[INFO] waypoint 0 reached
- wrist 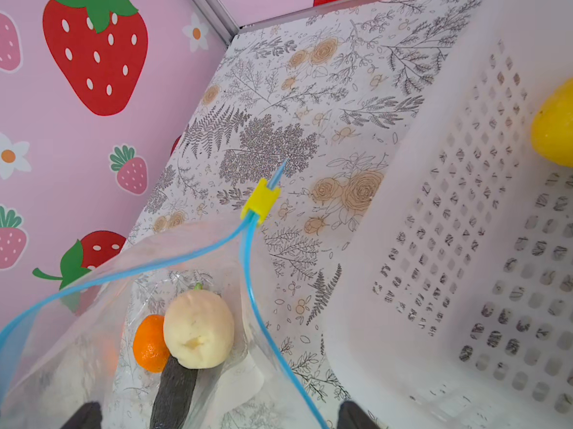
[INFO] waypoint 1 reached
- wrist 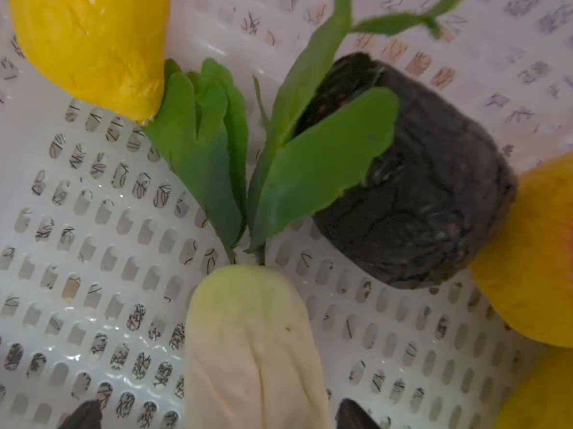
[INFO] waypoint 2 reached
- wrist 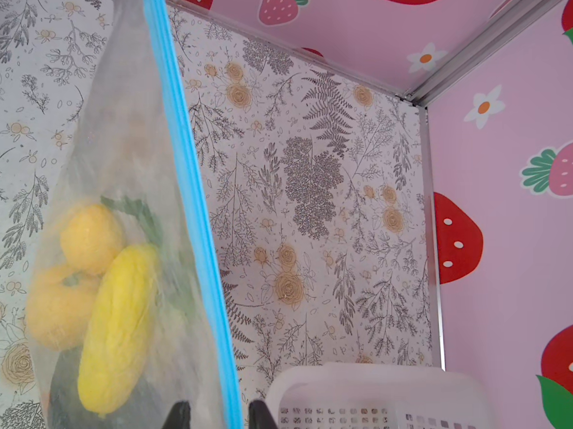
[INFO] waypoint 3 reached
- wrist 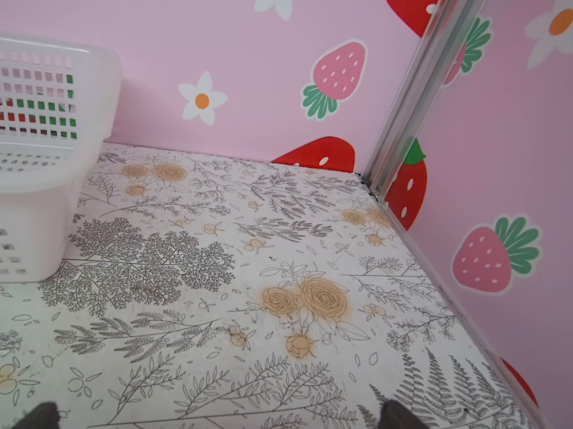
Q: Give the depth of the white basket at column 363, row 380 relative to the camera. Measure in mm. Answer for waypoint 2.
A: Approximately 332 millimetres.
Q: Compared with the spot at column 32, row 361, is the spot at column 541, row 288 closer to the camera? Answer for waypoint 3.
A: No.
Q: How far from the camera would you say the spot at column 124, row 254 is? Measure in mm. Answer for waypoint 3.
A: Approximately 253 millimetres.
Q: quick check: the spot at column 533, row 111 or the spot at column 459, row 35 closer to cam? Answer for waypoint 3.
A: The spot at column 533, row 111.
